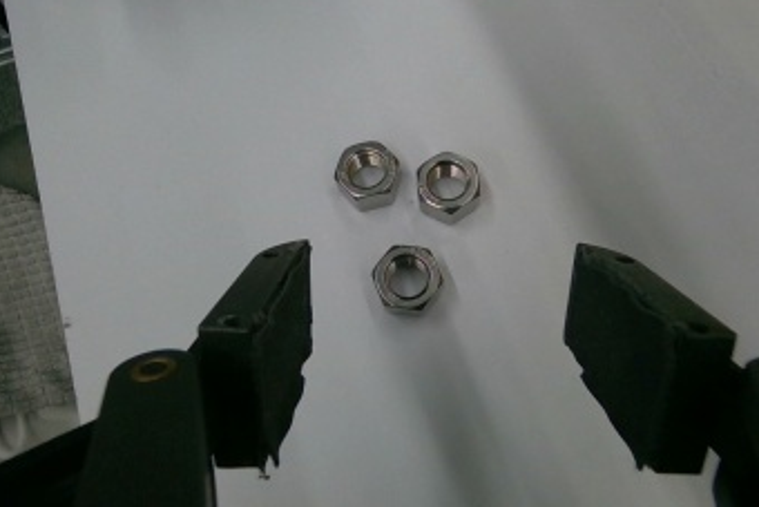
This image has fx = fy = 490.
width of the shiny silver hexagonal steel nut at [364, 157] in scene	0.021 metres
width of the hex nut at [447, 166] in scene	0.021 metres
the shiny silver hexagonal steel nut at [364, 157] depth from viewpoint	0.176 metres
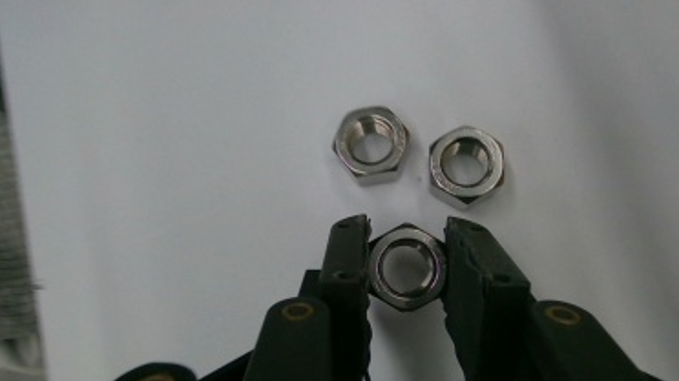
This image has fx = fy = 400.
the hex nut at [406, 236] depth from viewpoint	0.092 metres
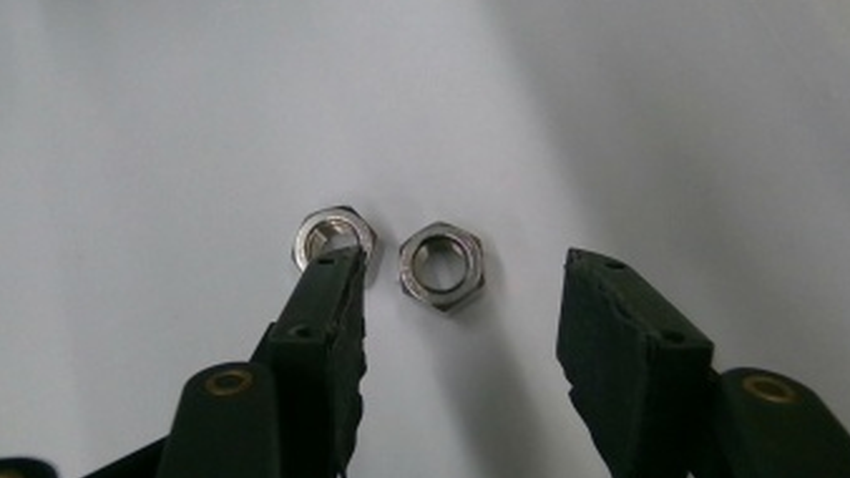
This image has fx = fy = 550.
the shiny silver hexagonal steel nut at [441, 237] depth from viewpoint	0.144 metres
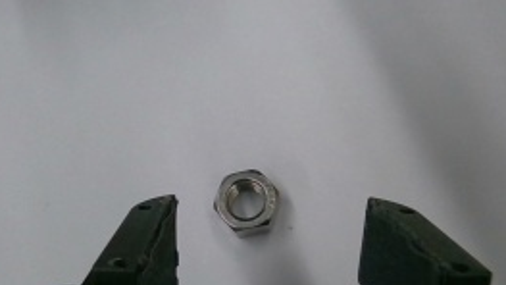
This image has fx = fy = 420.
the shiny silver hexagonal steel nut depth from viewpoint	0.150 metres
